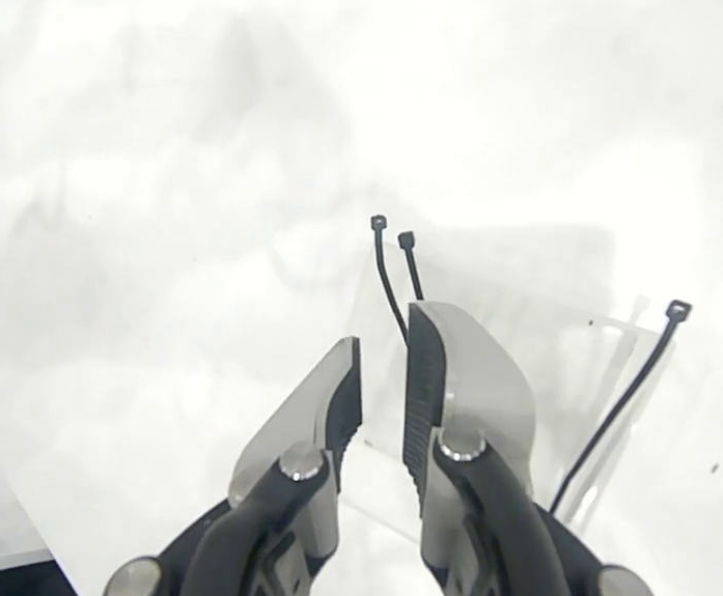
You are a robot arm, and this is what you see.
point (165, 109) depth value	0.240 metres.
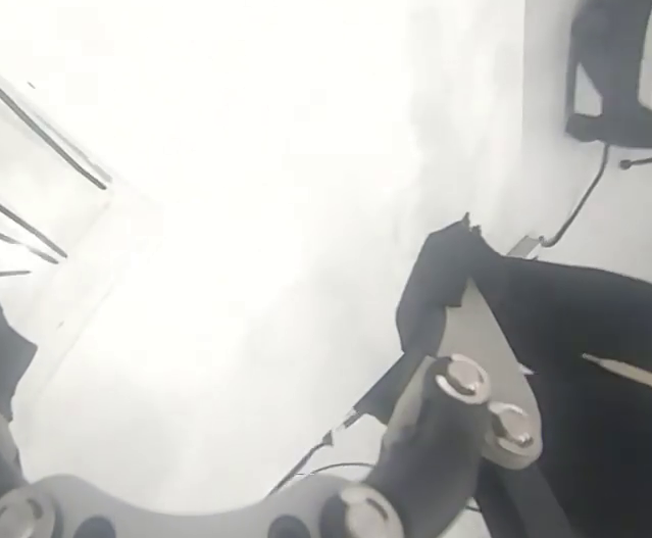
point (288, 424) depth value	0.365 metres.
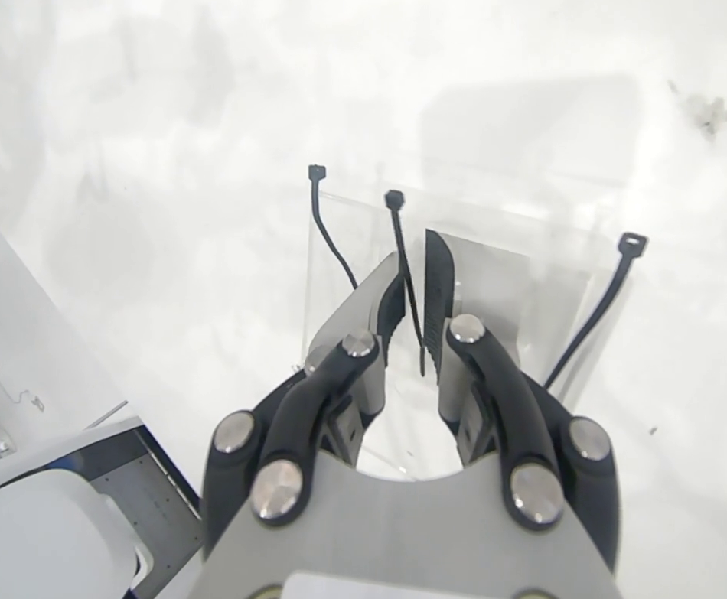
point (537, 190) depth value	0.104 metres.
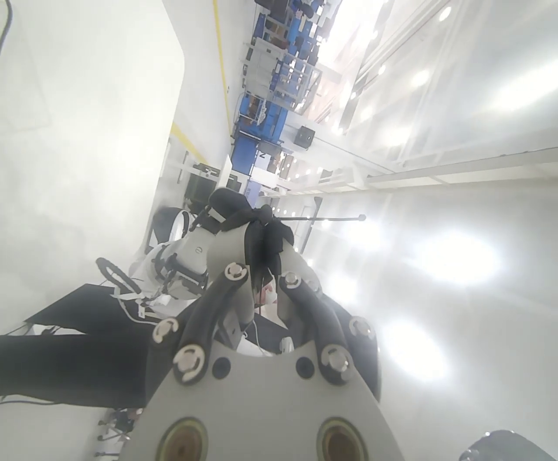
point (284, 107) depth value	4.903 metres.
